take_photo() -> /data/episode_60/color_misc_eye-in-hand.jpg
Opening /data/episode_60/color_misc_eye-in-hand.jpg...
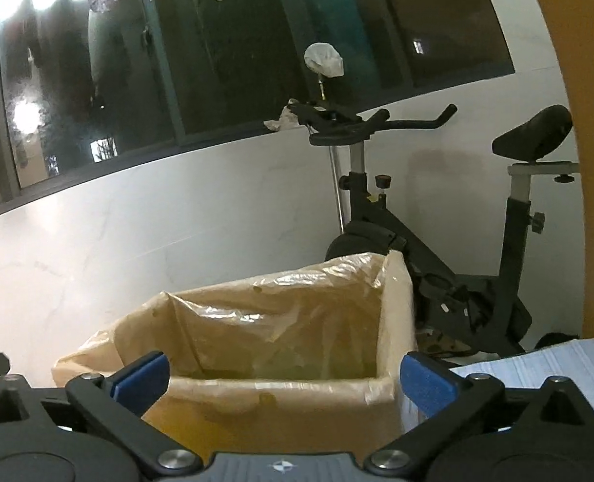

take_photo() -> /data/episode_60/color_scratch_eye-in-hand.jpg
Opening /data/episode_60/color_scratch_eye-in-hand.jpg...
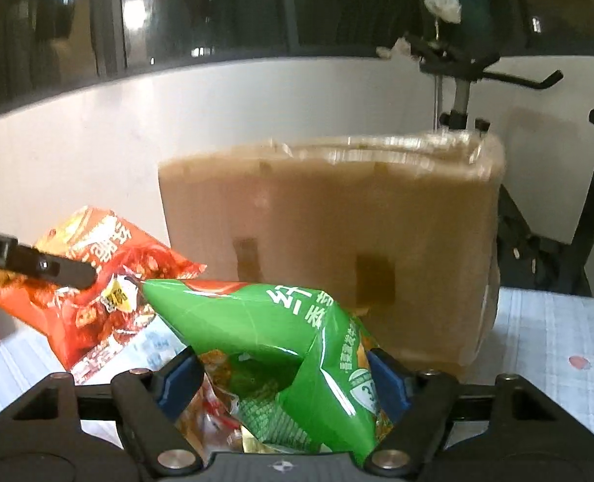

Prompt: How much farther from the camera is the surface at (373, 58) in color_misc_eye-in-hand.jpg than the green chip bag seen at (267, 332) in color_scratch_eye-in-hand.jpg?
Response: 1.44 metres

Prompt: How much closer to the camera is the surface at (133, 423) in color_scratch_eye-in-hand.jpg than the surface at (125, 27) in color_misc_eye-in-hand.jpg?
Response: 1.23 metres

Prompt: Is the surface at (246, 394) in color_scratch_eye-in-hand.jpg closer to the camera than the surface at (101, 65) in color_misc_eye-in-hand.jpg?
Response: yes

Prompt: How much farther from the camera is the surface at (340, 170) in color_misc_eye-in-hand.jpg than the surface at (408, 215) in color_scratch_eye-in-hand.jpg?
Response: 1.51 metres

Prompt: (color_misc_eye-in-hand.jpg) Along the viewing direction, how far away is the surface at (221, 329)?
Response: approx. 0.41 metres

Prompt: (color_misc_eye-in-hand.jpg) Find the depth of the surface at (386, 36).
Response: approx. 1.41 metres

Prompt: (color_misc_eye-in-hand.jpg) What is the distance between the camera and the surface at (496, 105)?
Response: approx. 1.00 metres

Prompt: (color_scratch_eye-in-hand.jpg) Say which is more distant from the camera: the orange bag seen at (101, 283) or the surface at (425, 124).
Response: the surface at (425, 124)

